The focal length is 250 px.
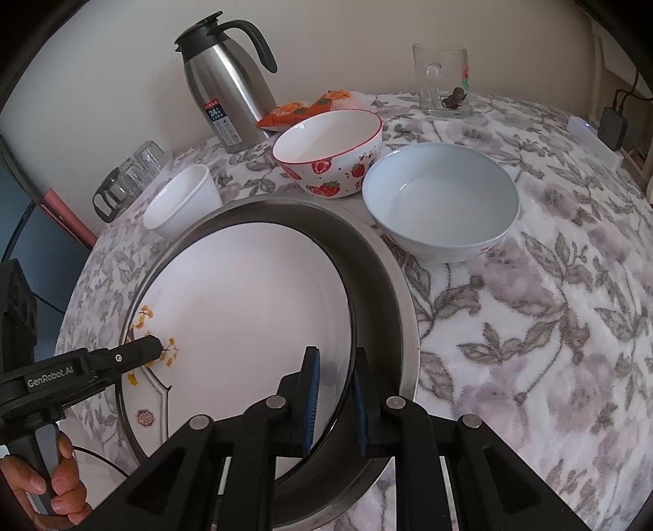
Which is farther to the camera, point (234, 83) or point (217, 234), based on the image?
point (234, 83)

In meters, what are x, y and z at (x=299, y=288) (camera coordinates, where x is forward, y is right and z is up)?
(0.149, -0.019, 0.000)

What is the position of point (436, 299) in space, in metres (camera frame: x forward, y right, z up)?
(0.167, 0.075, -0.008)

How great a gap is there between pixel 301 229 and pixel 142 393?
172mm

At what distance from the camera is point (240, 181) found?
319 mm

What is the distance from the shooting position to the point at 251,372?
0.14m

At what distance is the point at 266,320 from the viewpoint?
6.07 inches

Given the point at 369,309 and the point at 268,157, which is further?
the point at 268,157

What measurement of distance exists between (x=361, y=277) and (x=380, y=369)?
49 millimetres

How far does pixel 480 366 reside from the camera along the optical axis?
0.14 m

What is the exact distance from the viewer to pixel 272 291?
6.22 inches

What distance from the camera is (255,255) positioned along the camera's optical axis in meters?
0.17

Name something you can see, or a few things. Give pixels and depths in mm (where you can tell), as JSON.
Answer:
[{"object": "steel thermos jug", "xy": [229, 86], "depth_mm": 276}, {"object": "tabletop", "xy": [531, 327], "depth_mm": 134}, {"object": "small white bowl", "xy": [184, 200]}, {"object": "glass mug", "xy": [443, 80]}, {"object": "drinking glass", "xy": [131, 176]}, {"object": "orange snack packet", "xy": [302, 108], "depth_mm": 327}]

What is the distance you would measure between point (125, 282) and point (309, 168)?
1.160 feet

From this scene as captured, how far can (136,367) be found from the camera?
0.14m

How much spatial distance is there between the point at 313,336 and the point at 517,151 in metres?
0.32

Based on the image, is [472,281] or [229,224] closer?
[472,281]

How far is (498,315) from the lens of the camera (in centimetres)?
14.7
